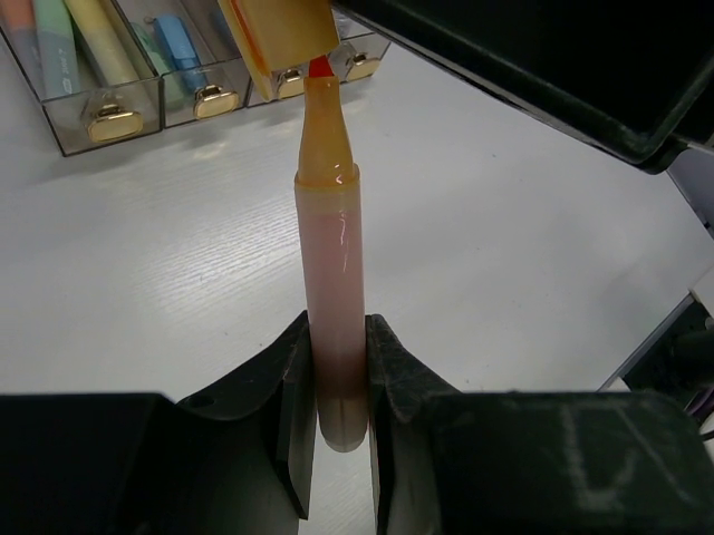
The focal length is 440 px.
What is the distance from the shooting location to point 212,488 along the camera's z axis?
37 millimetres

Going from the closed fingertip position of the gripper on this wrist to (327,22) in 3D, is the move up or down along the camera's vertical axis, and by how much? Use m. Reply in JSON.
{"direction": "up", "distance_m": 0.064}

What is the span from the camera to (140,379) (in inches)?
11.87

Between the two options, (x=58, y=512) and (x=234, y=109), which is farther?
(x=234, y=109)

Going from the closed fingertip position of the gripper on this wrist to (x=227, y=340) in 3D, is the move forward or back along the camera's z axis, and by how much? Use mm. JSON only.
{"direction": "forward", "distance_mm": 183}

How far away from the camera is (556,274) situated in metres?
0.49

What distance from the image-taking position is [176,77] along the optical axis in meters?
0.32

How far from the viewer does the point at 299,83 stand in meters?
0.40

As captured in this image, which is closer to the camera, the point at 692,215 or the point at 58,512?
the point at 58,512

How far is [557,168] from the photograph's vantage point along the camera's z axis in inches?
21.64

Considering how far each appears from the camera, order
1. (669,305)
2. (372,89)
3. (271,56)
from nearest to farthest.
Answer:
(271,56)
(372,89)
(669,305)

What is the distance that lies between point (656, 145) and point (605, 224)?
555 millimetres

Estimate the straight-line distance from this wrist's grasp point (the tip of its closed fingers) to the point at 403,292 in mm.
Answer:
260

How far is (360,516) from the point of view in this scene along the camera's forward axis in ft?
0.25

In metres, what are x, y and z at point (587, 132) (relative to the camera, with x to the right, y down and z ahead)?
(0.036, -0.022, 0.068)

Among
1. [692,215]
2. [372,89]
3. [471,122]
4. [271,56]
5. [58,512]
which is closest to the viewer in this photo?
[58,512]

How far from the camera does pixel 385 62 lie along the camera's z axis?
0.49 m

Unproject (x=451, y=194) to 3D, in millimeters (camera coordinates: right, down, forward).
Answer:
(97, -85, 467)

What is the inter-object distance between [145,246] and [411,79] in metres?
0.35

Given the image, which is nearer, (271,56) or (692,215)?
(271,56)

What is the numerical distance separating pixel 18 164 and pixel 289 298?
221 millimetres

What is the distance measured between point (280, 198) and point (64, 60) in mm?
188

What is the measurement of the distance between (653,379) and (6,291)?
0.61m

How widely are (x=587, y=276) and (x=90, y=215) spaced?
0.50 metres

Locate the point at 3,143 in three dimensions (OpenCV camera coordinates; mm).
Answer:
(-261, -96, 316)

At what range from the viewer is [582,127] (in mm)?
68

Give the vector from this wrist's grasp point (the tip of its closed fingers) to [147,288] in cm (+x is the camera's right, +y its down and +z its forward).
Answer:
(-15.2, -0.6, 17.3)
